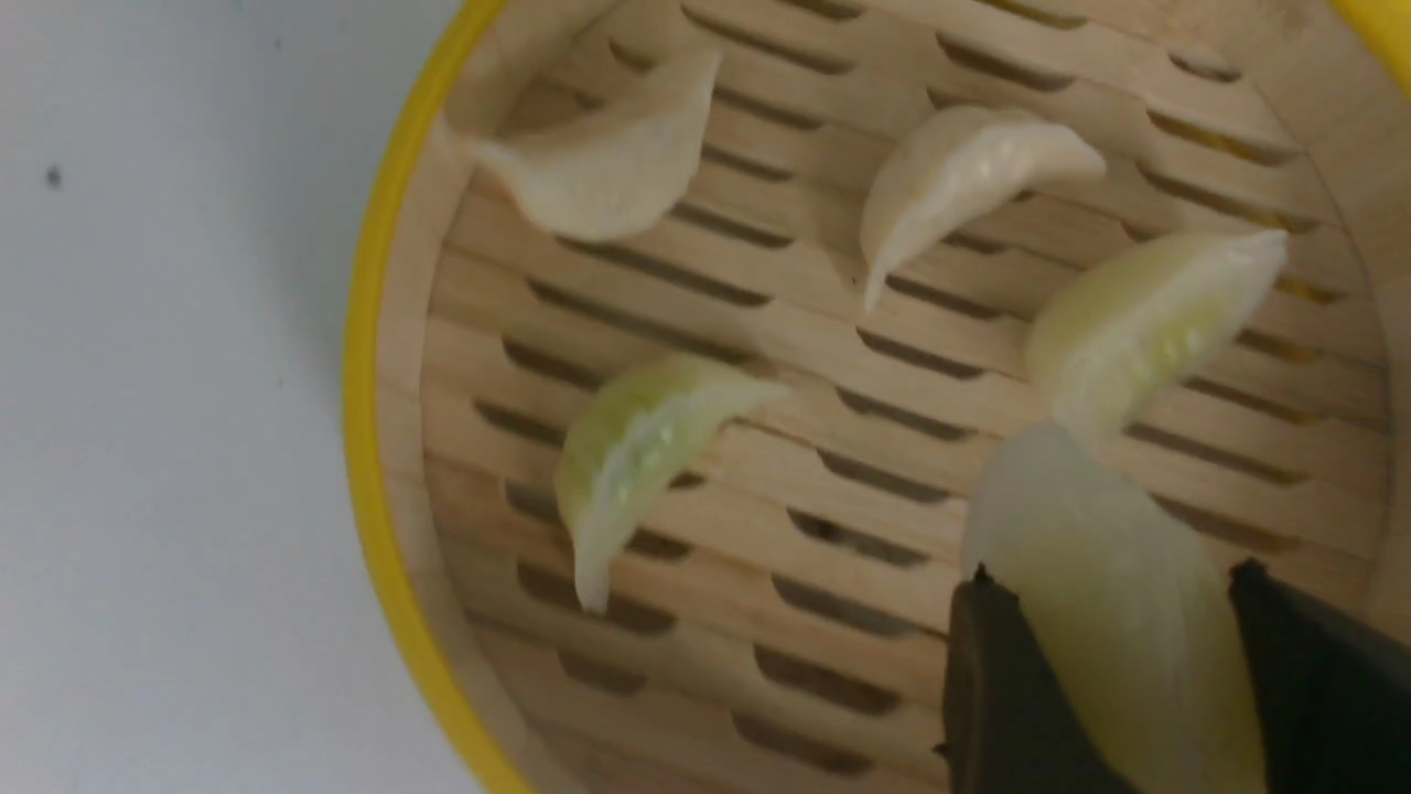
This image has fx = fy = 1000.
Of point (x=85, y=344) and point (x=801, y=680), point (x=85, y=344) is lower.
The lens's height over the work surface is 0.253 m.
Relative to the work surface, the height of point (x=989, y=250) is 0.029 m.
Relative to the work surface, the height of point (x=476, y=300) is 0.035 m.
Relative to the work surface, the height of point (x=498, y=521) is 0.034 m.
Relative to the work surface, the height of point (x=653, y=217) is 0.030 m.
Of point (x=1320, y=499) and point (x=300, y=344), point (x=1320, y=499) is higher.
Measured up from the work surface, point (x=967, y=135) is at 0.031 m.
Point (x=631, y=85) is 0.031 m above the work surface.
